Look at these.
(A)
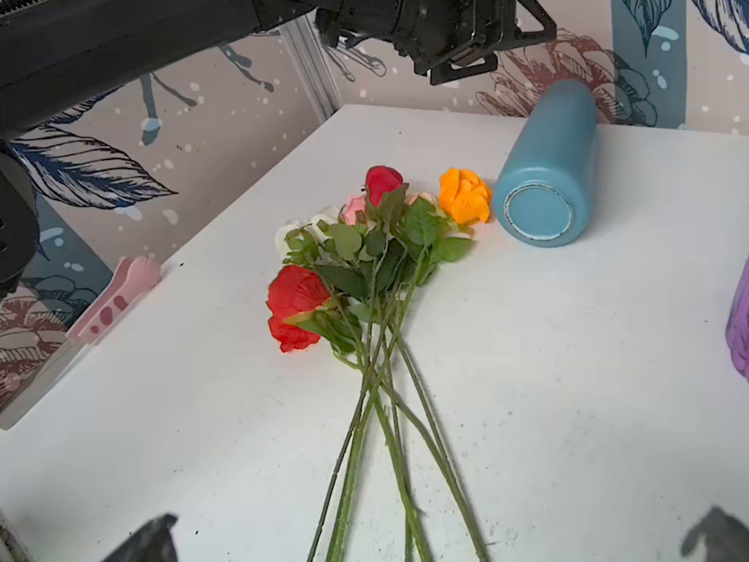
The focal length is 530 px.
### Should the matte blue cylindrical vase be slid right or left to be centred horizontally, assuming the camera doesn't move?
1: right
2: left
2

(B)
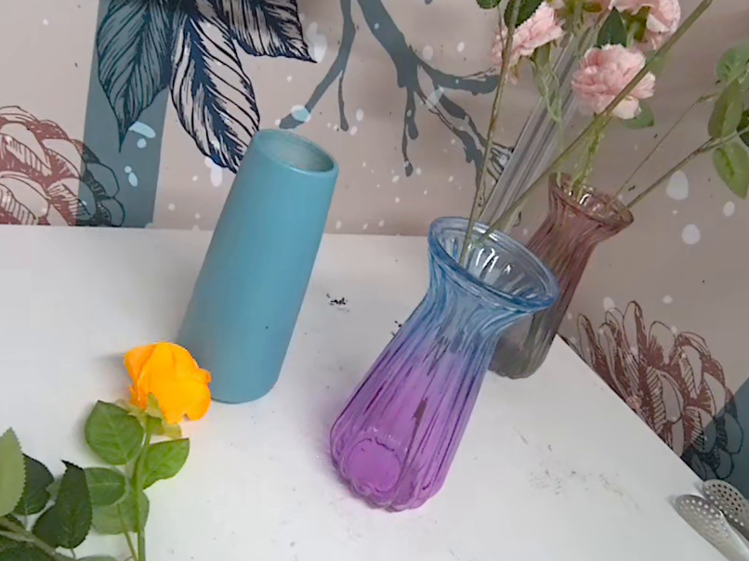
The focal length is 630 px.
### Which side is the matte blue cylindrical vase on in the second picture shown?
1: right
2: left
2

